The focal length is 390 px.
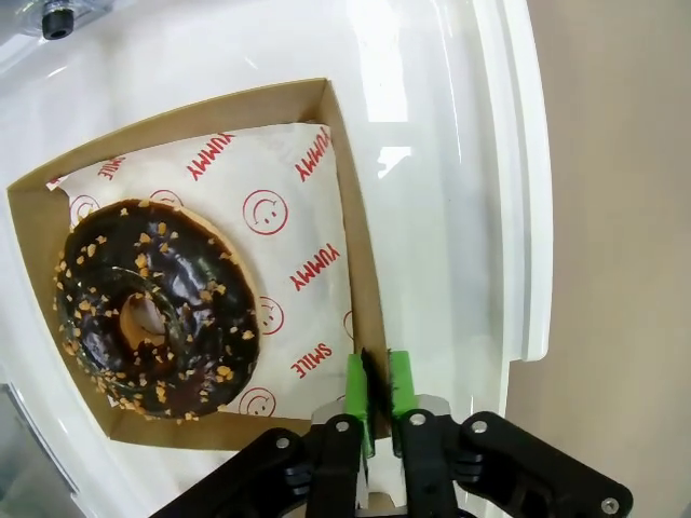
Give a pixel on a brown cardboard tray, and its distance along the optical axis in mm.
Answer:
(356, 216), 136 mm

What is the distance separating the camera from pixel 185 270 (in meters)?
0.13

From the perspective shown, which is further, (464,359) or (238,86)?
(464,359)

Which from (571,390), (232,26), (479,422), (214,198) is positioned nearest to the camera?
(479,422)

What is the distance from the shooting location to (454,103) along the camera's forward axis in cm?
13.2

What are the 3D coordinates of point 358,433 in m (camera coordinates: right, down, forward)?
(0.004, 0.046, 0.100)

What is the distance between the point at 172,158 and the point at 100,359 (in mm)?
86

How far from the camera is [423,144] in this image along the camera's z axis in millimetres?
139

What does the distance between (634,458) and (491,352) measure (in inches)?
7.17

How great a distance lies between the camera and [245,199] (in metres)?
0.15

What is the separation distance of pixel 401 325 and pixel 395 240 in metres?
0.04

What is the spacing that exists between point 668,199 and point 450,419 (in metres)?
0.15

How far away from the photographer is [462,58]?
12.5 centimetres

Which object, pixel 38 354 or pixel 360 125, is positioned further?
pixel 38 354

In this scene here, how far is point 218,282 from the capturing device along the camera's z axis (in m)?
0.13

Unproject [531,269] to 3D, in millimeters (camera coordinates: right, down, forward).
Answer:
(67, 2, 129)

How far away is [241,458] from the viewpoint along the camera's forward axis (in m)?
0.09

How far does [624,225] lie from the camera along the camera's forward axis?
0.489 feet

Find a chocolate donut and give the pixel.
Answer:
[150, 313]
